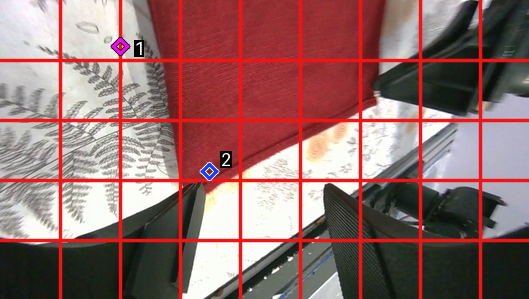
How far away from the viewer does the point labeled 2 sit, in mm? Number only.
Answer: 201
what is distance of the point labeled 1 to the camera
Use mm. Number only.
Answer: 140
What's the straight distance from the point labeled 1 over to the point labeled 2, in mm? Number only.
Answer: 99
